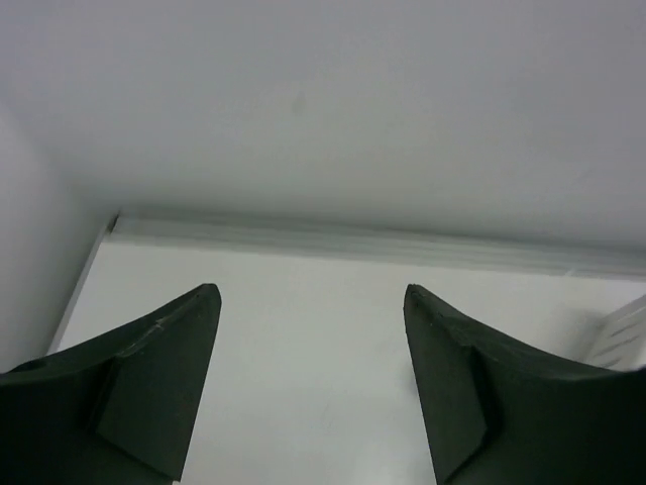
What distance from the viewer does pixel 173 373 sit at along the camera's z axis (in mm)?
106

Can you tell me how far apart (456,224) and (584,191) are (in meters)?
0.184

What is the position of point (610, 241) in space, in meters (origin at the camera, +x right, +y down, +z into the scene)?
(0.472, -0.009, 0.647)

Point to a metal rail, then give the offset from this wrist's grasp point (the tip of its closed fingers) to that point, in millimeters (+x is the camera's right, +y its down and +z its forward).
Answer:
[353,244], offset (49, -22, 457)

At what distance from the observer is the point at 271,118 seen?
49.9cm

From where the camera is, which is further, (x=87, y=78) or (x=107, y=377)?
(x=87, y=78)

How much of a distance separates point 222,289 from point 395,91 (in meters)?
0.340

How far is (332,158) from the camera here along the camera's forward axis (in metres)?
0.548

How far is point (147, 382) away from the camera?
0.091m

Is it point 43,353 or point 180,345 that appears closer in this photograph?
point 180,345

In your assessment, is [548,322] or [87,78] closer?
[87,78]

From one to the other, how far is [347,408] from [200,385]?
385 millimetres

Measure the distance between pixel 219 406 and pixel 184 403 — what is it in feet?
1.298

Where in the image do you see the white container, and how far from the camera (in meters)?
(621, 334), 0.493 meters

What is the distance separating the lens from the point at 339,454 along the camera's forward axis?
1.484 feet

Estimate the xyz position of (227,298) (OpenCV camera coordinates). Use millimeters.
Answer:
(-135, 70, 542)

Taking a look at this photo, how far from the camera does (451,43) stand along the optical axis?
0.403m

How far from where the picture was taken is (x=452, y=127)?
48.9 cm

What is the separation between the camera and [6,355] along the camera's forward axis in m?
0.525
